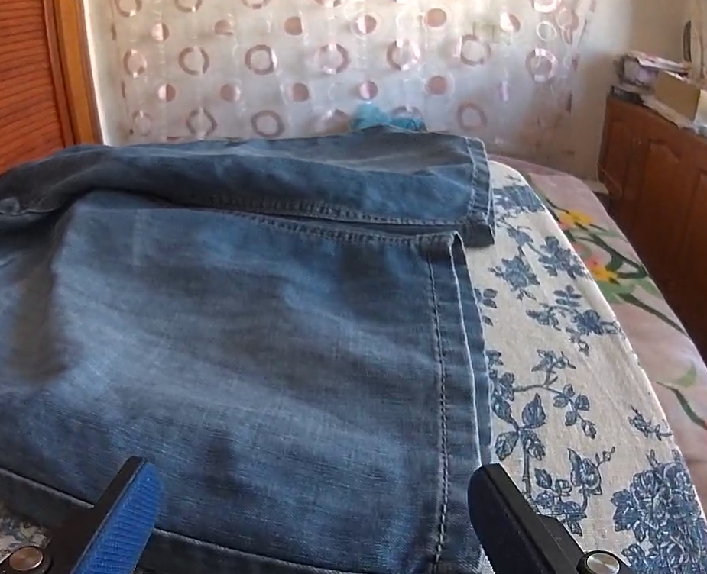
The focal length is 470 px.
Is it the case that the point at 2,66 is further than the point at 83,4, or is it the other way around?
the point at 83,4

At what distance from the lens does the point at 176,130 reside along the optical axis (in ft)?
6.979

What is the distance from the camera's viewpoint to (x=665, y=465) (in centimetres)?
15.2

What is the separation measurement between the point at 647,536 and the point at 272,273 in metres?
0.216

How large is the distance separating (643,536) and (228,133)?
2269mm

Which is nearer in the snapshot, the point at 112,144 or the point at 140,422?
the point at 140,422

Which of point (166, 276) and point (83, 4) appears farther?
point (83, 4)

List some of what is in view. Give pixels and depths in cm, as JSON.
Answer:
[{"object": "flowered blanket", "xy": [671, 329], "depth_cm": 68.1}, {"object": "circle-patterned curtain", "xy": [327, 24], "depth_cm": 183.7}, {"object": "jeans", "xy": [212, 329], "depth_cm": 21.9}]

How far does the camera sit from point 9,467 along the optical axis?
5.04 inches

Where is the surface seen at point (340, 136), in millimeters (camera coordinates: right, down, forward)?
(-11, -154, 462)

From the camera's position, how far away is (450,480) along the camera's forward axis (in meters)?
0.144

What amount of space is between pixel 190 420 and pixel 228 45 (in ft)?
7.057

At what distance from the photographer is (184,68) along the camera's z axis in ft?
6.420

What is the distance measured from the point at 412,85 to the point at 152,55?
1.226 m

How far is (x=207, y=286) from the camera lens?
24.3cm

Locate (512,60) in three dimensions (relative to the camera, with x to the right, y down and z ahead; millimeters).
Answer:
(704, -1001, 1812)

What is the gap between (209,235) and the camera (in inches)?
10.80

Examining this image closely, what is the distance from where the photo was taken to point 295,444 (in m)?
0.154
